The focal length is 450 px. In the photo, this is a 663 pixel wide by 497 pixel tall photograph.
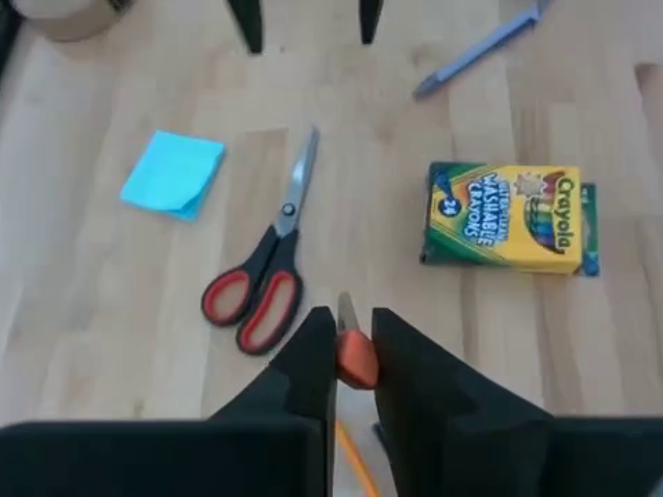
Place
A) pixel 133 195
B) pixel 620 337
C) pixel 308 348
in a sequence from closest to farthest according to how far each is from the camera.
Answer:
pixel 308 348, pixel 620 337, pixel 133 195

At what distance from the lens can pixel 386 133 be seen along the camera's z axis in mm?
378

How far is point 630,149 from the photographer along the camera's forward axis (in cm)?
33.6

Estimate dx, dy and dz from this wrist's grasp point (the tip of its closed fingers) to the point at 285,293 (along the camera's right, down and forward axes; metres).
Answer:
(-0.041, 0.014, 0.231)

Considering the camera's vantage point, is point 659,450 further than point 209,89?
No

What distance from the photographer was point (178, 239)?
0.376 meters

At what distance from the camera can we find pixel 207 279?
0.358 metres

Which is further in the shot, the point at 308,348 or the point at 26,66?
the point at 26,66

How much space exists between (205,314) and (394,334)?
0.897ft

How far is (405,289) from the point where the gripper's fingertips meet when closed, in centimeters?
22.3

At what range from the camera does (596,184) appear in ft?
1.086

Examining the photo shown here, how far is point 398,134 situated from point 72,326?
31.6cm

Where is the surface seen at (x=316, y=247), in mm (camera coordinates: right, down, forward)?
(-12, 0, 352)

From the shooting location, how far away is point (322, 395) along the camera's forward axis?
0.213 ft

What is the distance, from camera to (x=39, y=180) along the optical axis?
1.407 feet

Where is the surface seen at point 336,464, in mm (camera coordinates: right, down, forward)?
(3, 141, 290)

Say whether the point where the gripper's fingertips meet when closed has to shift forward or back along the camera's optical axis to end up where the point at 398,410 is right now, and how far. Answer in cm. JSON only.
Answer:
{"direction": "back", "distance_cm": 3.0}

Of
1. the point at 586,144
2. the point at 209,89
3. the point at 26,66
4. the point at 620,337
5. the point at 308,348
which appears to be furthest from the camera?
the point at 26,66

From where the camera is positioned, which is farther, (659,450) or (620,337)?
(620,337)

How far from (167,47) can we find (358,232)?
0.299 metres

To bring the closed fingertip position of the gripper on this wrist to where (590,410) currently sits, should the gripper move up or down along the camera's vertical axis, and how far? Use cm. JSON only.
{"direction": "down", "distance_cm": 8.0}

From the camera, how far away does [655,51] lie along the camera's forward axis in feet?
1.188

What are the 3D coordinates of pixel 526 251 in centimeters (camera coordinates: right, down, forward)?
(12.7, 0.2, 29.6)

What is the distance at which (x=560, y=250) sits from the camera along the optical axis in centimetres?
29.1

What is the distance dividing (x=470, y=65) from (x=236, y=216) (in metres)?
0.238

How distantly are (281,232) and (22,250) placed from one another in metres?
0.251

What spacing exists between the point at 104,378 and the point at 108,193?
0.555 feet
